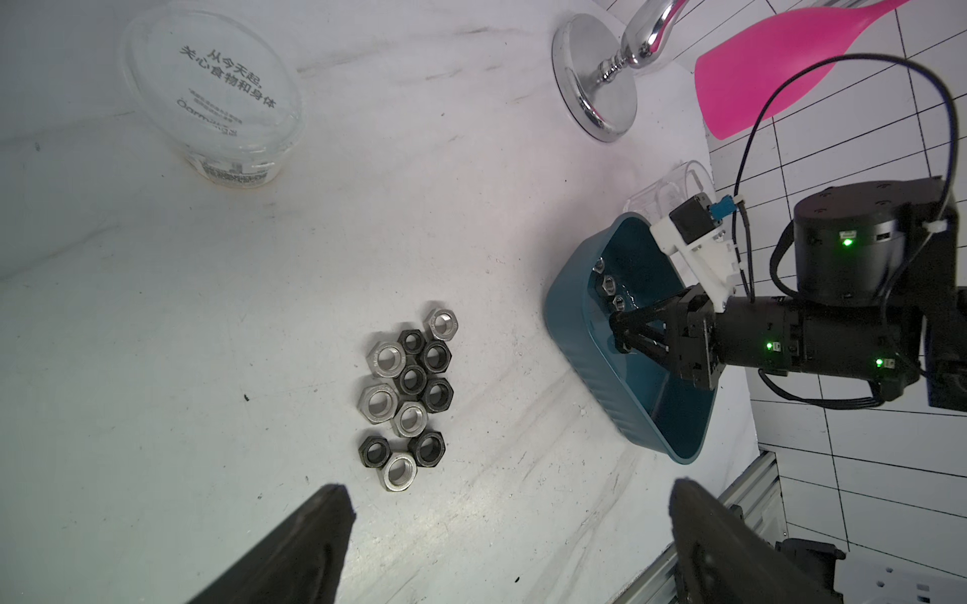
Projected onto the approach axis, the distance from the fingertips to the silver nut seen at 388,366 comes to 139 mm.
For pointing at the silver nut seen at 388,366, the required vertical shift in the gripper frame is down.
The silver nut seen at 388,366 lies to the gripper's left.
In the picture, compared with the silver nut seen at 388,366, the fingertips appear lower.
